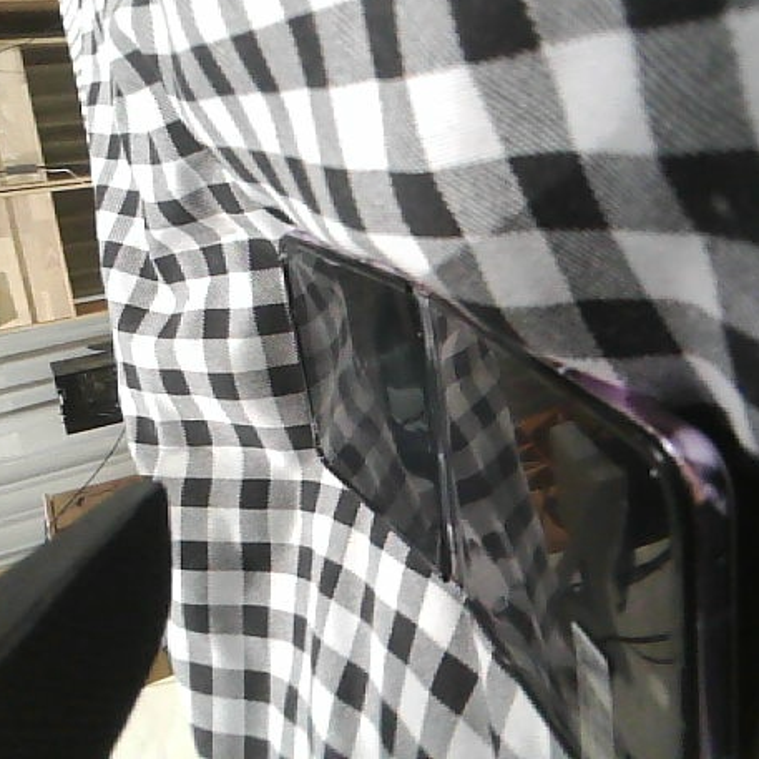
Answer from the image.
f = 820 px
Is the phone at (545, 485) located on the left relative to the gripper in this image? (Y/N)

N

